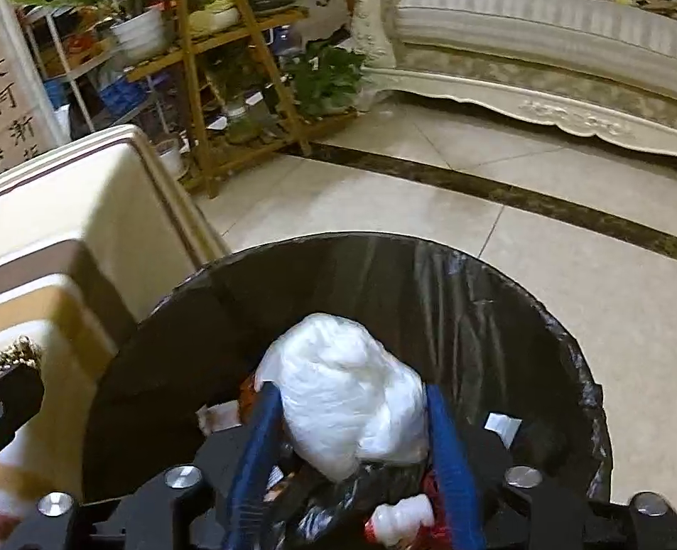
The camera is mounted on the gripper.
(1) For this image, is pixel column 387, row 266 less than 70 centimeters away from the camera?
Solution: Yes.
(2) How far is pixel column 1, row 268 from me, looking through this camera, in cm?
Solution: About 22.3 centimeters.
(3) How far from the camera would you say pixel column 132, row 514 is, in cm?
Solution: About 6.3 centimeters.
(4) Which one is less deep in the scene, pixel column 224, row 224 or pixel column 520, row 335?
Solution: Pixel column 520, row 335.
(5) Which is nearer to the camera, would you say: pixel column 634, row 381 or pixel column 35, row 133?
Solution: Pixel column 634, row 381.
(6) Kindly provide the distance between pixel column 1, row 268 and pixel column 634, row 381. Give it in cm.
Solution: About 97.2 centimeters.
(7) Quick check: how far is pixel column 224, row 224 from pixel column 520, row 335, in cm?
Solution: About 112.7 centimeters.
